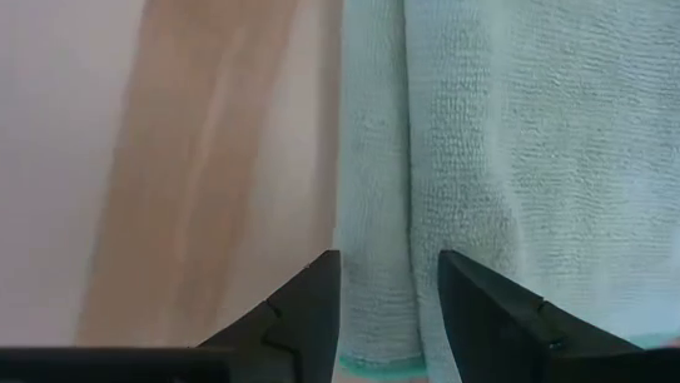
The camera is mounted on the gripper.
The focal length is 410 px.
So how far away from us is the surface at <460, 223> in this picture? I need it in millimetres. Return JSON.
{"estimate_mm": 111}
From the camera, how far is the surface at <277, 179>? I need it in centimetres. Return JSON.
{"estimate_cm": 11.8}
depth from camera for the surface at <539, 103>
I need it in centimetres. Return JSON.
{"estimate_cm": 12.6}
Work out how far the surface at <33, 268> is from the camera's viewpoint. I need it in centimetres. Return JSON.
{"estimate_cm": 10.1}
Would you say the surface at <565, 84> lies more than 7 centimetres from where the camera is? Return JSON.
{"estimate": true}
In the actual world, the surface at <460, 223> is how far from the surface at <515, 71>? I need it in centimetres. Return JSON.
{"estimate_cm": 5.0}
